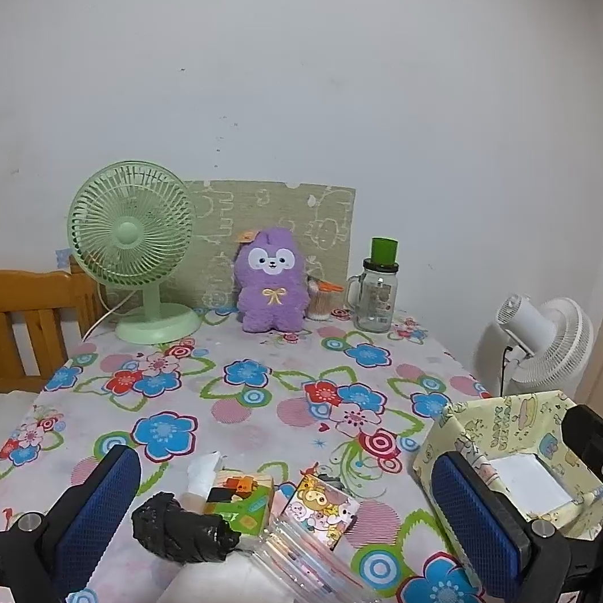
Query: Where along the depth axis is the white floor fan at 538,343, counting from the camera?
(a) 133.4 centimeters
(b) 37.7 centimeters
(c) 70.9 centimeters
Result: c
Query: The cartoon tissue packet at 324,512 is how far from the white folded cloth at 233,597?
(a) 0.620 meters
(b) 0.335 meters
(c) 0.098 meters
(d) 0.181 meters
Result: c
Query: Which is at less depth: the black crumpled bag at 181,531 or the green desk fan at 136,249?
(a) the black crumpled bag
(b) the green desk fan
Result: a
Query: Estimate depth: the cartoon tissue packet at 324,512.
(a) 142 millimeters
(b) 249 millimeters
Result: b
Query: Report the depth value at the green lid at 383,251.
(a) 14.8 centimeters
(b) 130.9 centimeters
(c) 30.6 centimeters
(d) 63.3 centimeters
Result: d
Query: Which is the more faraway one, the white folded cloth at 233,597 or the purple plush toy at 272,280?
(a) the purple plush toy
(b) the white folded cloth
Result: a
